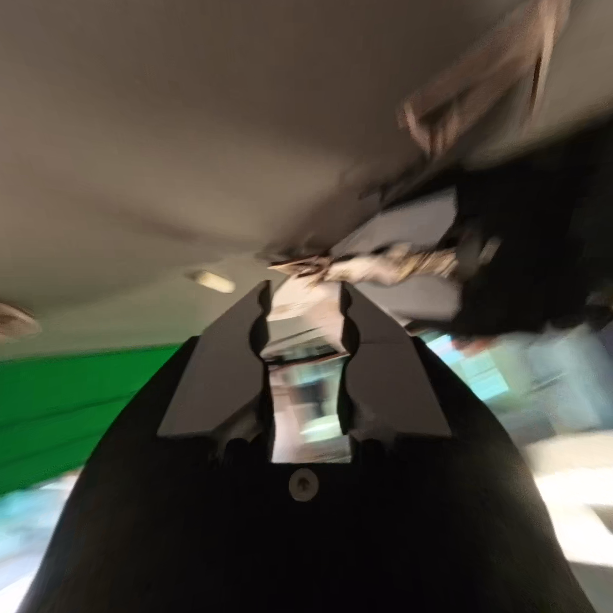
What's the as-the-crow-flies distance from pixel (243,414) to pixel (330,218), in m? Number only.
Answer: 0.123
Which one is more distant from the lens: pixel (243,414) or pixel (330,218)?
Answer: pixel (330,218)
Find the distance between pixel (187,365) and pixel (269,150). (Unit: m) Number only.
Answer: 0.082
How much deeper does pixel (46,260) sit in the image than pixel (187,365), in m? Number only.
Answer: 0.033
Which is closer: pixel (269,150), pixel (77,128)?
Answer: pixel (77,128)
